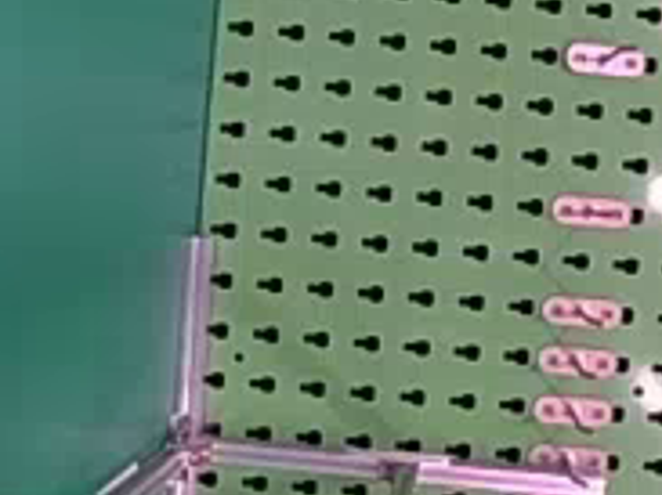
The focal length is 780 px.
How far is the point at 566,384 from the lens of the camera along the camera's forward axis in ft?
2.456

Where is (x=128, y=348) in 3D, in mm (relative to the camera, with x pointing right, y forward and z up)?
(-160, 691, -83)

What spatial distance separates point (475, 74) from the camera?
0.749 meters

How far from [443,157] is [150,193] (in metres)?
0.267

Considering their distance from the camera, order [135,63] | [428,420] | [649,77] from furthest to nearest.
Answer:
[428,420], [649,77], [135,63]

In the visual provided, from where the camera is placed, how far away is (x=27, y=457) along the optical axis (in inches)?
22.15

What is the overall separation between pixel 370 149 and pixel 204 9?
0.661ft

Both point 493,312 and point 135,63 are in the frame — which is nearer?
point 135,63

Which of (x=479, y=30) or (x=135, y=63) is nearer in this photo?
(x=135, y=63)

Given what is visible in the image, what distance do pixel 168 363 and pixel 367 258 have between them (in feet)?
0.683

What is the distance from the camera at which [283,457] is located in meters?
0.785

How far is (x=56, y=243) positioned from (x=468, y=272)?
1.212 feet

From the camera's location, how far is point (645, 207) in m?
0.724

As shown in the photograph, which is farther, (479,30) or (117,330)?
(479,30)

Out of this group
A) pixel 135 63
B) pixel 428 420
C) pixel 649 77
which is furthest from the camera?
pixel 428 420

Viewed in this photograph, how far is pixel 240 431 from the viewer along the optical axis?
2.665 feet

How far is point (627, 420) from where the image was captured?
0.739m

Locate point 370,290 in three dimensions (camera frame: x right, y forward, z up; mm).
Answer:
(43, 795, -43)

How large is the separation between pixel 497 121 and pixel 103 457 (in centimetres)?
45.0

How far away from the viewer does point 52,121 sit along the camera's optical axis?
1.790 feet

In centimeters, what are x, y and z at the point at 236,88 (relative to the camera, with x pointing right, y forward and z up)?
(-8.7, 79.5, 15.6)

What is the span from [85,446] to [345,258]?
280 millimetres

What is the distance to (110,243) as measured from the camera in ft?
2.109
